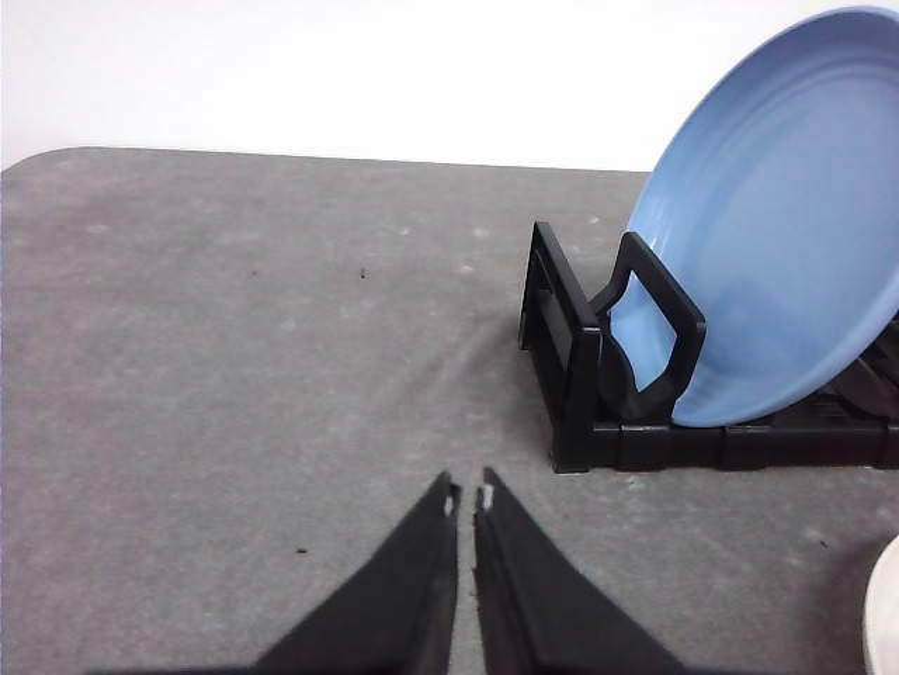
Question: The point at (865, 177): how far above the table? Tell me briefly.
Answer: Its height is 14 centimeters.

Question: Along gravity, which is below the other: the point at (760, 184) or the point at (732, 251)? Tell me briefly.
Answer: The point at (732, 251) is lower.

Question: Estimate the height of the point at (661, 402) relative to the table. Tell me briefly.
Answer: Its height is 3 centimeters.

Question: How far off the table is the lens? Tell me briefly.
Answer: The camera is at 21 centimeters.

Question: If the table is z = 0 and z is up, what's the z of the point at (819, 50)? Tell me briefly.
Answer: It's 18 centimeters up.

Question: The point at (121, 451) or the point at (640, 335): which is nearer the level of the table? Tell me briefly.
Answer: It's the point at (121, 451).

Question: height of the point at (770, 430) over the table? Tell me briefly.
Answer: Its height is 2 centimeters.

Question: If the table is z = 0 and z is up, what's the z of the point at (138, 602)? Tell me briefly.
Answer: Its height is 0 centimeters.

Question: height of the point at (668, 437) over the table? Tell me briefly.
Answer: It's 2 centimeters up.

